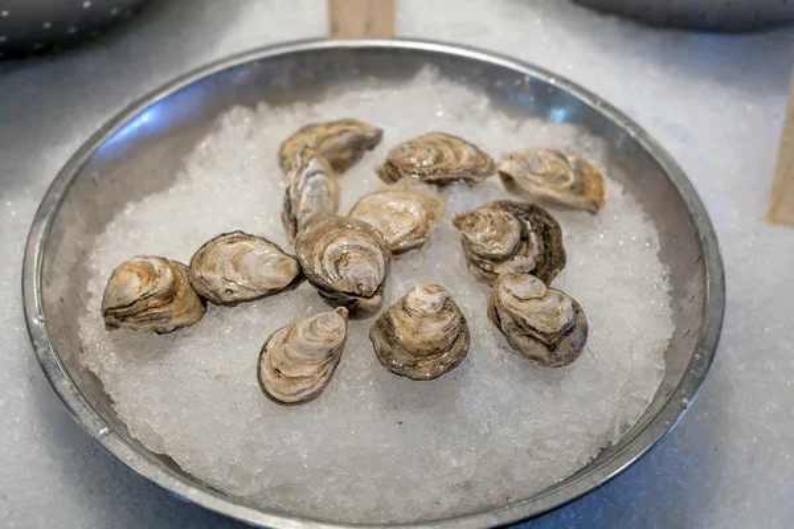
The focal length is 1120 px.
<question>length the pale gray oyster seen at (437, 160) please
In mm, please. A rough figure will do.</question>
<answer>81 mm</answer>
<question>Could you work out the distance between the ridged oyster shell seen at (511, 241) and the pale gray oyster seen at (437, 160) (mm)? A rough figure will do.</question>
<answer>92 mm</answer>
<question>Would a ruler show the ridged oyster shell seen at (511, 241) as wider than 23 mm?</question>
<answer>yep</answer>
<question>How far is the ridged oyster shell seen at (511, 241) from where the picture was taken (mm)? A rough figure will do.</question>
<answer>724 mm</answer>
